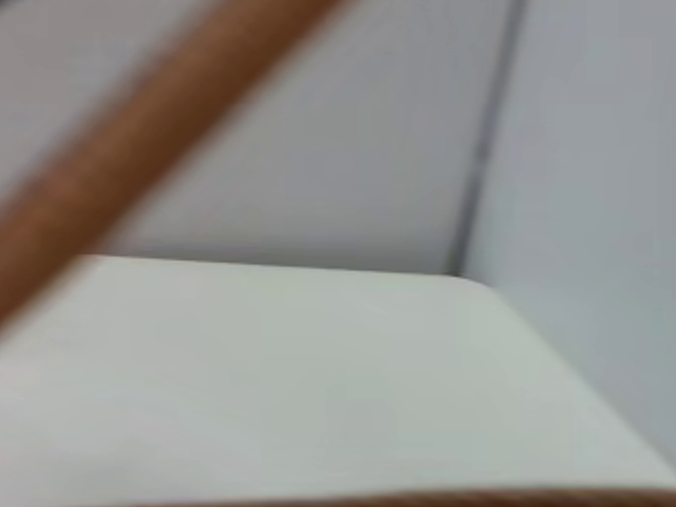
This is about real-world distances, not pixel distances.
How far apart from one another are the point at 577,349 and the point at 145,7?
332 millimetres

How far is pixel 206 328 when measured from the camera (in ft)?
2.324

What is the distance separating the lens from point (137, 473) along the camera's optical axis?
1.761 ft

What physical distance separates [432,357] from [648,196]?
5.88 inches

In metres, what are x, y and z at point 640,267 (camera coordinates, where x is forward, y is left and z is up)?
(0.683, -0.164, -0.008)

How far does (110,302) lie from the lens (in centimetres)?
72.3

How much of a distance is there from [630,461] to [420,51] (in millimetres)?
323

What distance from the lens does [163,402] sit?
60.9 cm

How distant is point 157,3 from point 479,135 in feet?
0.797

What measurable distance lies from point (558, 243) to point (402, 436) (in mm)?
212

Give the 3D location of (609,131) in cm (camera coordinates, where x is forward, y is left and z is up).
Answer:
(72.4, -15.5, 6.9)

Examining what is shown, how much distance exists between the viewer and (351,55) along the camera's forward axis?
0.809m

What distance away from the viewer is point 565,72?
777 mm

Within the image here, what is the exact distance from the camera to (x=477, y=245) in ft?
2.869

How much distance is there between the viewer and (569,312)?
2.463 ft

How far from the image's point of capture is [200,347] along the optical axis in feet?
2.234

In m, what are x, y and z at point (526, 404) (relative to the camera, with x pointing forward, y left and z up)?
(0.677, -0.103, -0.083)

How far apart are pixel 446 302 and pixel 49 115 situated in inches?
11.09
